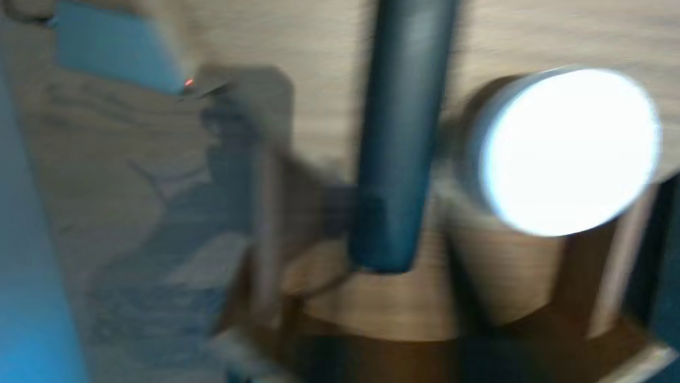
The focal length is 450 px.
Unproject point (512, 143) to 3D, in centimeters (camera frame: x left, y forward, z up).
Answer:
(-8.4, 21.4, 2.3)

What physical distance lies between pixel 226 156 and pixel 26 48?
377 millimetres

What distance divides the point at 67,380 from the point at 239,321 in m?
0.80

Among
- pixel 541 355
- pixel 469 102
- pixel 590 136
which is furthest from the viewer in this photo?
pixel 541 355

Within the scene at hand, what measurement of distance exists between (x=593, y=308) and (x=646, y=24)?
0.694 ft

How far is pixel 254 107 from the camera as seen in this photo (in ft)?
0.83

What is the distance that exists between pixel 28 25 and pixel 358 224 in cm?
81.9

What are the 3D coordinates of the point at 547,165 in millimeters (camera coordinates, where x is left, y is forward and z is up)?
(-103, 216, 13)

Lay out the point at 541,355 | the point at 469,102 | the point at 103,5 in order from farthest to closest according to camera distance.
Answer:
the point at 103,5 → the point at 541,355 → the point at 469,102

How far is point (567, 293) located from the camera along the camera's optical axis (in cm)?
37.9

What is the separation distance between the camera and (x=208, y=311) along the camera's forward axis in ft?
3.06

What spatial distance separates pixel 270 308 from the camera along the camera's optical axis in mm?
329

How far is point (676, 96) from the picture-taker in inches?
11.46

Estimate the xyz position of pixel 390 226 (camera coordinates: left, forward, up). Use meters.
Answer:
(-0.029, 0.255, -0.020)

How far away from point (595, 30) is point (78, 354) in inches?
41.62

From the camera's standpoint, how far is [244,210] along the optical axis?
891 mm

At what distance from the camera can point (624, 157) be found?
0.706ft

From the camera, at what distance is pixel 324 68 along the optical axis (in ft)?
0.84

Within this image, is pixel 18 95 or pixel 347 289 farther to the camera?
pixel 18 95

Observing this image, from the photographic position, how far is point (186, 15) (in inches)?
9.39

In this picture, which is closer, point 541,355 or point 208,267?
point 541,355

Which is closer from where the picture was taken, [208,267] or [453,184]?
[453,184]
